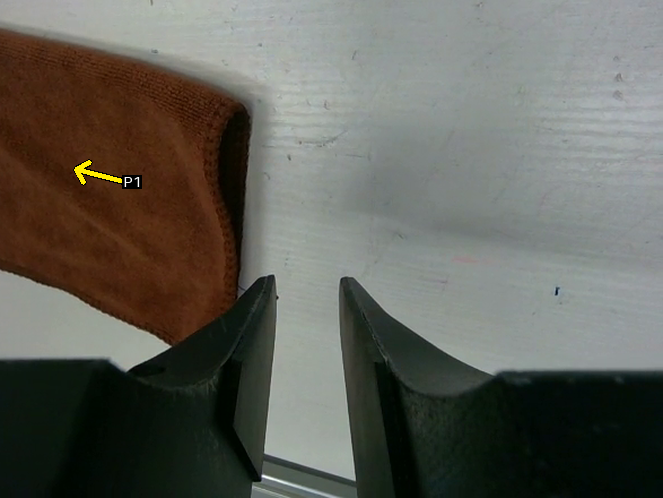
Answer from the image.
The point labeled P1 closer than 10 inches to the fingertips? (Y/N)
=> Y
